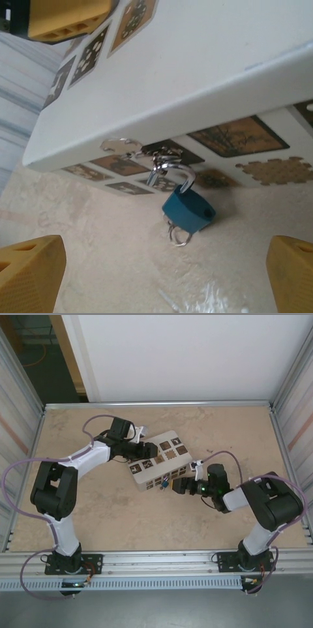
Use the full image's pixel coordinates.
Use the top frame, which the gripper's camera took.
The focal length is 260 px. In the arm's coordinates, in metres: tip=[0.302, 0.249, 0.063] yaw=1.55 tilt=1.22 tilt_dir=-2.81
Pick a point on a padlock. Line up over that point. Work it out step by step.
Padlock: at (188, 210)
Going straight down, the gripper lands at: (239, 268)
Gap right in the picture ≈ -0.011 m
Gap up in the picture ≈ 0.026 m
Picture right, in the arm's axes = (cos(yaw), sin(yaw)) = (cos(1.55), sin(1.55)) = (0.021, 1.000)
Picture up, in the arm's axes = (-sin(yaw), cos(yaw)) = (-1.000, 0.021)
Move = gap right × picture right + gap up × picture up = -0.011 × (0.021, 1.000) + 0.026 × (-1.000, 0.021) = (-0.026, -0.010) m
Target = tip + move = (0.302, 0.249) + (-0.026, -0.010) = (0.276, 0.239) m
Distance to move = √((-0.026)² + (-0.010)²) = 0.028 m
Lined up already (within 0.02 m)? 0.028 ≥ 0.02, so no
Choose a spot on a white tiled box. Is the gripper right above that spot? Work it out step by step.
White tiled box: at (250, 59)
Going straight down, the gripper lands at: (239, 268)
Gap right in the picture ≈ 0.057 m
Gap up in the picture ≈ 0.023 m
Picture right, in the arm's axes = (cos(yaw), sin(yaw)) = (cos(1.55), sin(1.55)) = (0.021, 1.000)
Picture up, in the arm's axes = (-sin(yaw), cos(yaw)) = (-1.000, 0.021)
Move = gap right × picture right + gap up × picture up = 0.057 × (0.021, 1.000) + 0.023 × (-1.000, 0.021) = (-0.022, 0.057) m
Target = tip + move = (0.302, 0.249) + (-0.022, 0.057) = (0.280, 0.306) m
Distance to move = √((-0.022)² + 0.057²) = 0.061 m
Lined up (within 0.02 m)? 0.061 ≥ 0.02, so no
